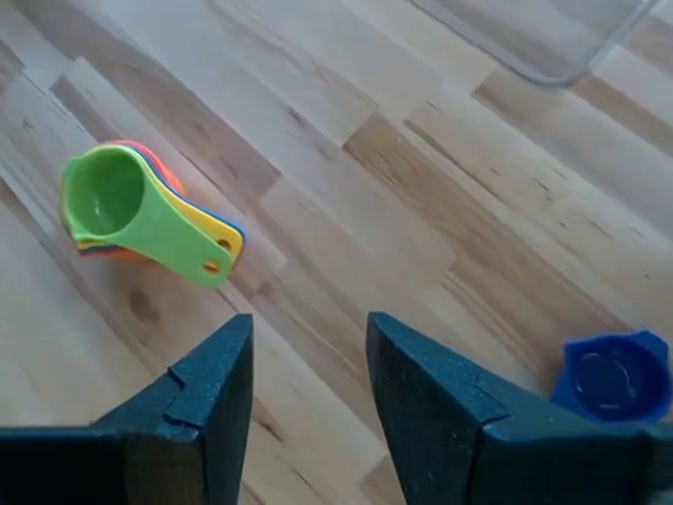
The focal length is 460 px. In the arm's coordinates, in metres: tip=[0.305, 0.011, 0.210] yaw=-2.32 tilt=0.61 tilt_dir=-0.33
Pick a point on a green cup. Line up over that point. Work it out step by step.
Green cup: at (117, 211)
Spot straight below the gripper: (375, 339)
Gap right in the picture ≈ -0.178 m
Gap up in the picture ≈ 0.091 m
Picture right, in the arm's axes = (cos(yaw), sin(yaw)) = (cos(-2.32), sin(-2.32)) = (-0.681, -0.732)
Picture up, in the arm's axes = (-sin(yaw), cos(yaw)) = (0.732, -0.681)
Move = gap right × picture right + gap up × picture up = -0.178 × (-0.681, -0.732) + 0.091 × (0.732, -0.681) = (0.188, 0.068) m
New position = tip + move = (0.305, 0.011) + (0.188, 0.068) = (0.493, 0.079) m
Length of the move = √(0.188² + 0.068²) = 0.200 m
Already lined up (within 0.02 m)? 0.200 ≥ 0.02, so no
